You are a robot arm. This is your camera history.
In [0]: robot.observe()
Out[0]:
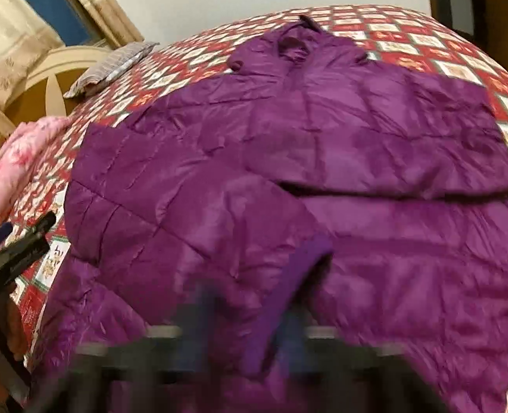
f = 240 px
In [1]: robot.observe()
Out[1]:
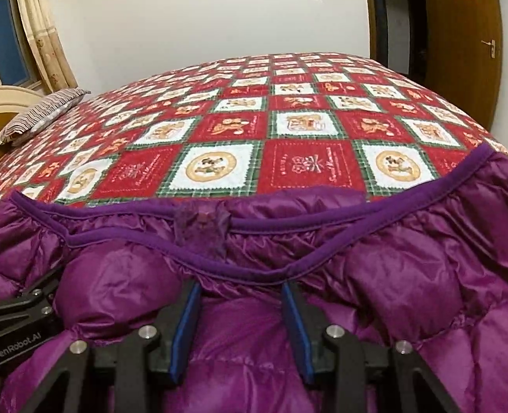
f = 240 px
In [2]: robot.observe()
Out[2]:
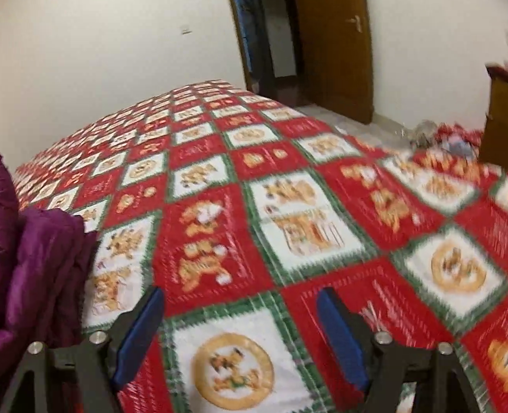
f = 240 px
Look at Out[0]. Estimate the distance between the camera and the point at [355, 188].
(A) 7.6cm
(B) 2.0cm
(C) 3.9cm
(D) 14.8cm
(D) 14.8cm

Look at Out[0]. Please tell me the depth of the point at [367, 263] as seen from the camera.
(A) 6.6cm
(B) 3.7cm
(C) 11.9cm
(C) 11.9cm

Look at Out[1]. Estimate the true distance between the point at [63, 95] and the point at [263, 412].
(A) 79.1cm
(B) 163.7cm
(B) 163.7cm

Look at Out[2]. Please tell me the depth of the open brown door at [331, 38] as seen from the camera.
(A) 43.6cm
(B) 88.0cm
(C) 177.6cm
(C) 177.6cm

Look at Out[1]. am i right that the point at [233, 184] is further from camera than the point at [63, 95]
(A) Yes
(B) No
(B) No

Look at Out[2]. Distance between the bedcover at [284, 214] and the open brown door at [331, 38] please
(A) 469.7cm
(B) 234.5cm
(B) 234.5cm

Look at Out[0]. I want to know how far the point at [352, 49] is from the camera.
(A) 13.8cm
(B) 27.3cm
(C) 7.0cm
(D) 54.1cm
(B) 27.3cm

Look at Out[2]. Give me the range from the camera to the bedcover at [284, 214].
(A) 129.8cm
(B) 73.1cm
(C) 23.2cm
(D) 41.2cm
(C) 23.2cm

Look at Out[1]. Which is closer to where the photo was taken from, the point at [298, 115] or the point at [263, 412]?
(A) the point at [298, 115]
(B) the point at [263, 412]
(B) the point at [263, 412]

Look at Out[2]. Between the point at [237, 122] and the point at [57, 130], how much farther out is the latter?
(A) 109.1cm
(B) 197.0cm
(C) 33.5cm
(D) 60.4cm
(A) 109.1cm

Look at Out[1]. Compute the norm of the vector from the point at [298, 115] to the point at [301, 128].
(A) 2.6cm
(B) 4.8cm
(B) 4.8cm

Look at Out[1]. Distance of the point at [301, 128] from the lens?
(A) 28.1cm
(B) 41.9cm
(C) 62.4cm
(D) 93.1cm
(A) 28.1cm

